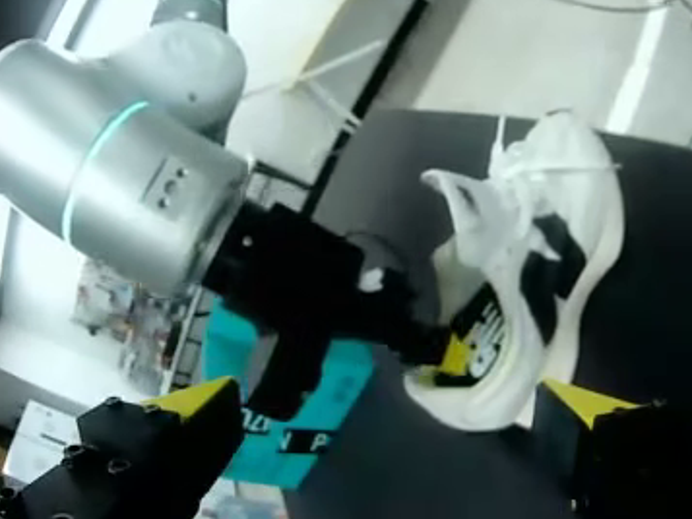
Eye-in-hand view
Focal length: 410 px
<question>How much farther from the viewer is the point at <322, 159> than the point at <278, 471> in inches?</question>
<answer>Roughly 104.0 inches farther from the camera.</answer>
<question>Please give distance of the point at <561, 55> from the point at <475, 411>. Measure in inches.</question>
<answer>Somewhere around 69.1 inches.</answer>
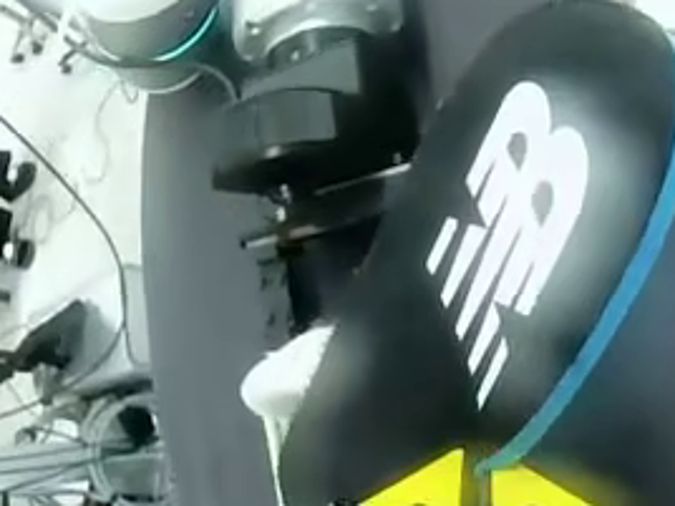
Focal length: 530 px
<question>Please give distance of the point at <167, 371> from the point at <180, 114>. Measure in inches.</question>
<answer>Somewhere around 8.0 inches.</answer>
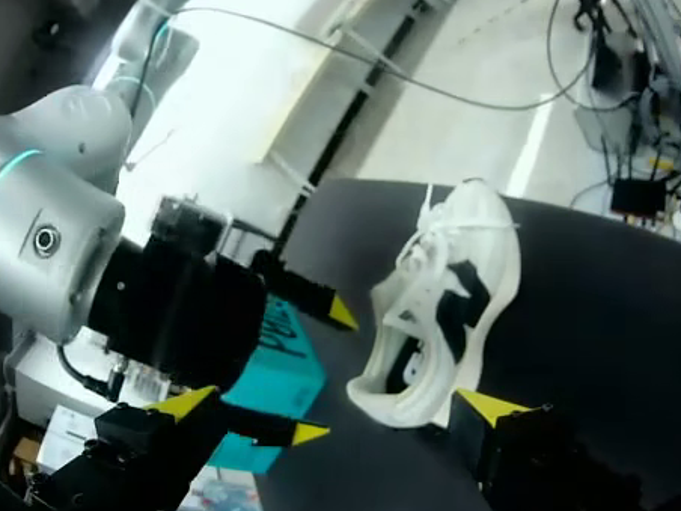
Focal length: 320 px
<question>Please give distance of the point at <360, 193> from the point at <565, 143>. Measure in inches.</question>
<answer>Somewhere around 41.6 inches.</answer>
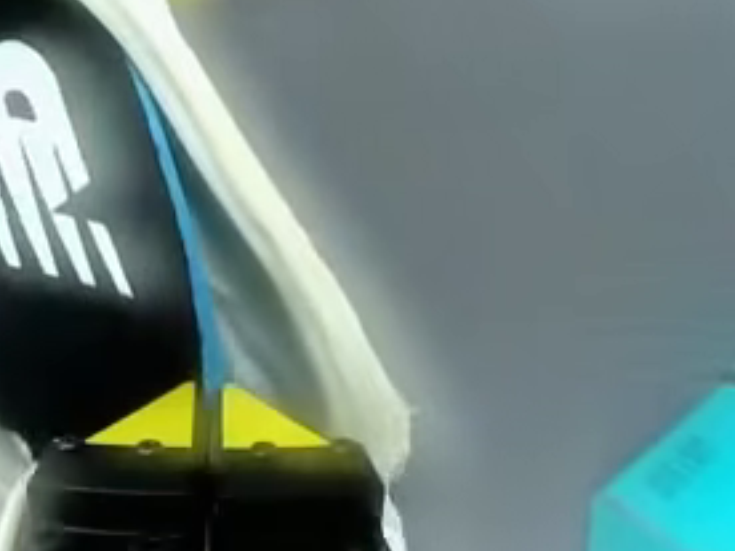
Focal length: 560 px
<question>Please give distance of the point at <398, 379> from the point at <99, 235>. Measure in inches.</question>
<answer>Somewhere around 4.9 inches.</answer>
